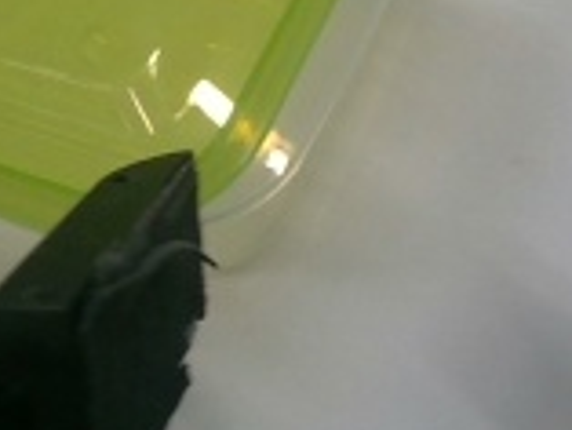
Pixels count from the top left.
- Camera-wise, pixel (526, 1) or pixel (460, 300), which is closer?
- pixel (460, 300)
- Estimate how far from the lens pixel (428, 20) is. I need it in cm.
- 17.6 centimeters
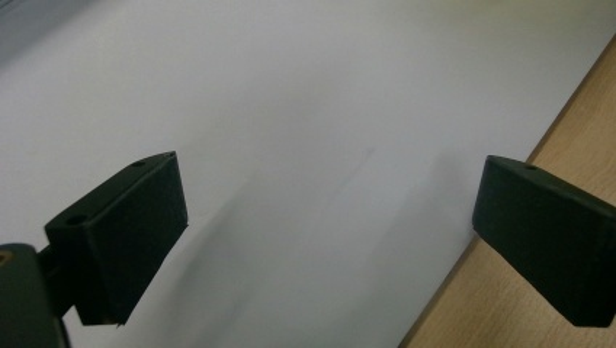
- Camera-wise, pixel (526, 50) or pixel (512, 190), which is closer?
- pixel (512, 190)
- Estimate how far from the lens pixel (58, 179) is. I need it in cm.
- 12.7 centimeters
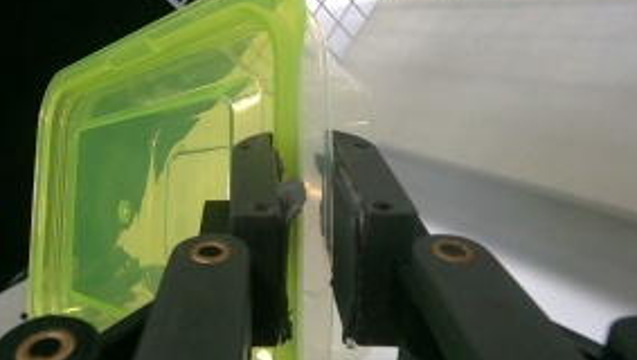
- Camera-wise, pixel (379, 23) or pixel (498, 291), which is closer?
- pixel (498, 291)
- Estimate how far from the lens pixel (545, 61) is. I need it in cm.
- 31.7 centimeters
